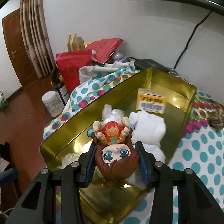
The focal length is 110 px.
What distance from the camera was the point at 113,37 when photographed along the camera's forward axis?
0.487 m

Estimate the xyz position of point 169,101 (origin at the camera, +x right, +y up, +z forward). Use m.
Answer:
(0.150, 0.030, 0.250)

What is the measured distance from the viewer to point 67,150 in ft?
0.580

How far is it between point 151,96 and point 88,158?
0.130 meters

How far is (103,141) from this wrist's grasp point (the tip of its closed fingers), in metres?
0.037

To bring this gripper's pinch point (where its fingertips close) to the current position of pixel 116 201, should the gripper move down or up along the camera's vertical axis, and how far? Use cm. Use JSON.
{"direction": "down", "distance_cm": 8.9}

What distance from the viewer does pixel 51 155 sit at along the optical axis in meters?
0.151

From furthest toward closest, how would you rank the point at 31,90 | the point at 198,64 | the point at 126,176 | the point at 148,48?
the point at 31,90, the point at 148,48, the point at 198,64, the point at 126,176

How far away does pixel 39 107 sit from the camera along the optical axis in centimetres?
133.7

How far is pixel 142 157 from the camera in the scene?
0.083 meters

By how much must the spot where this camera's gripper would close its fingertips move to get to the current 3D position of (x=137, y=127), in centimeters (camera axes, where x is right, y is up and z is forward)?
(3.0, 2.0, 2.3)

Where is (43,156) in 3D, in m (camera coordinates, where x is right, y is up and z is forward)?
(-0.103, -0.065, 0.123)

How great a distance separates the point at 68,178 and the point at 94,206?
0.367ft

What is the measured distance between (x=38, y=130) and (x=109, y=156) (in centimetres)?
131.8

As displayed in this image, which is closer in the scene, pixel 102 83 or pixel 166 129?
pixel 166 129

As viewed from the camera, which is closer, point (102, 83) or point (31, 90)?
point (102, 83)

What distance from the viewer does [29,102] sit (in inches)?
58.70

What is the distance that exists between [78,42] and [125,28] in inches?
9.26

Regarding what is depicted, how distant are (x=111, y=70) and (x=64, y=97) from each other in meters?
0.237

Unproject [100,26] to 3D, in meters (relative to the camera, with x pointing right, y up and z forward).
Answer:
(-0.080, 0.532, 0.497)

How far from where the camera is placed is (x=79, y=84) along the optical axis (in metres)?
0.392

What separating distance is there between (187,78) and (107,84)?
1.018 feet

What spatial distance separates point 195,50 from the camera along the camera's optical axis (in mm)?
235

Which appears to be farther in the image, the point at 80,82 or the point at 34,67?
the point at 34,67

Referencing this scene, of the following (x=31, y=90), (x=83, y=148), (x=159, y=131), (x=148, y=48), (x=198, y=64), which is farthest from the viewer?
(x=31, y=90)

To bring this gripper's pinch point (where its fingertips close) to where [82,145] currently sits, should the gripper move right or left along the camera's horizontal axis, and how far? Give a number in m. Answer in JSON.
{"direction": "left", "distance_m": 0.063}

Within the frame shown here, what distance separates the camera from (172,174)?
61 millimetres
